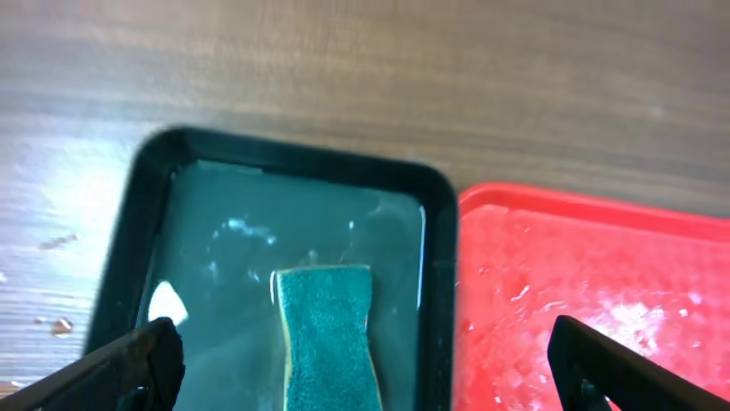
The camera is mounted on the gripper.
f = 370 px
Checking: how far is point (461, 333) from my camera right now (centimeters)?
24.7 cm
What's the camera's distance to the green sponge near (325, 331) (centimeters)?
20.4 cm
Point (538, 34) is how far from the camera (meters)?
0.327 m
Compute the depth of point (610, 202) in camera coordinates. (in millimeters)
278 mm
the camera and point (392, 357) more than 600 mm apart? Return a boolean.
False
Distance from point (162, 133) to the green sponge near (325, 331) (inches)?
5.6 in
